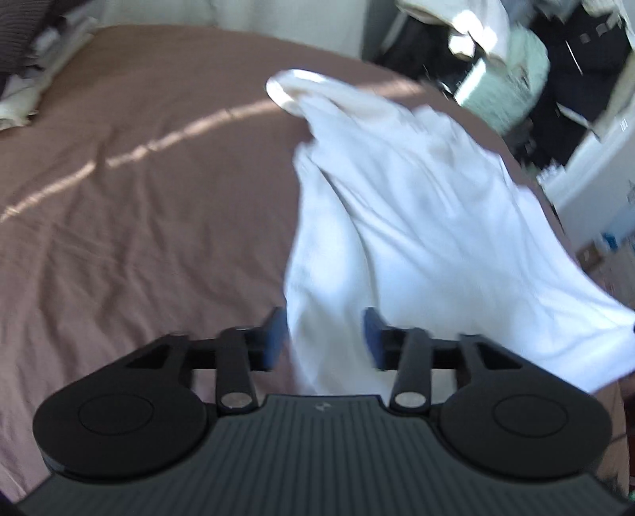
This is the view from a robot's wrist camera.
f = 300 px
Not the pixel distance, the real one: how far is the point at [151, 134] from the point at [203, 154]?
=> My estimate is 2.9 inches.
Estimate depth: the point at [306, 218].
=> That's 10.6 inches.
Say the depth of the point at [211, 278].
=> Looks like 8.5 inches.
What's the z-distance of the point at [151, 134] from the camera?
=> It's 11.0 inches away.
